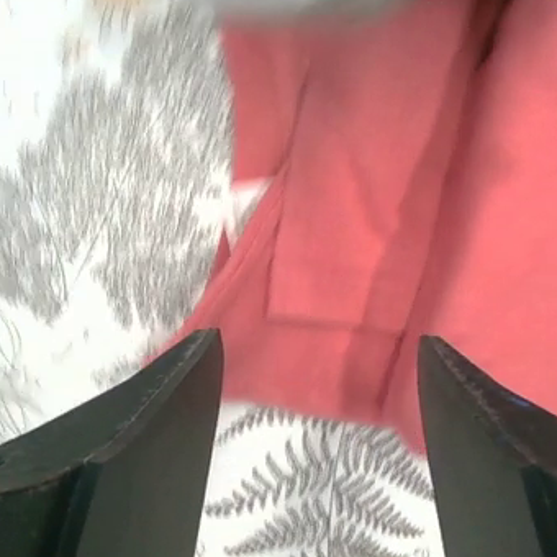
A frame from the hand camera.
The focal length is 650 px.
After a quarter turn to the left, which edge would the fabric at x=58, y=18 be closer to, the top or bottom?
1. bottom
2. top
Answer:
1
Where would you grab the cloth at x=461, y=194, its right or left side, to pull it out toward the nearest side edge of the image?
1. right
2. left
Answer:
1
